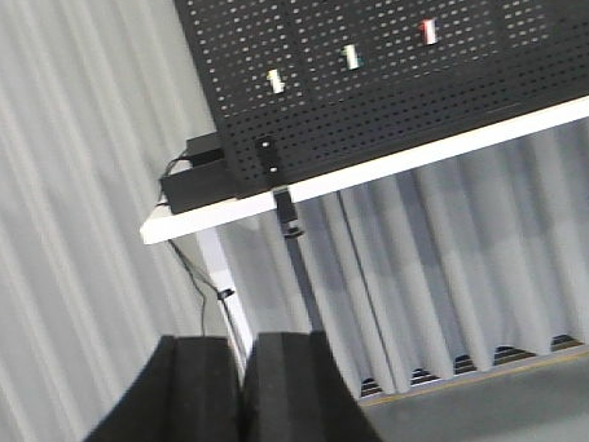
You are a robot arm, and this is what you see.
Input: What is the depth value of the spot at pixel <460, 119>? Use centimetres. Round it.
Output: 109
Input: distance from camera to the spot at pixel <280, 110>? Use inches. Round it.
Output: 42
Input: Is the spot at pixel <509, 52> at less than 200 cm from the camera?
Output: yes
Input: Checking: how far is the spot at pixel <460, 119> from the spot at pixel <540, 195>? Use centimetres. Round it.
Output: 86
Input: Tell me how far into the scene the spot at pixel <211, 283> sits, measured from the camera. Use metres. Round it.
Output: 1.38
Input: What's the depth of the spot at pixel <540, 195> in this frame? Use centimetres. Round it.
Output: 185
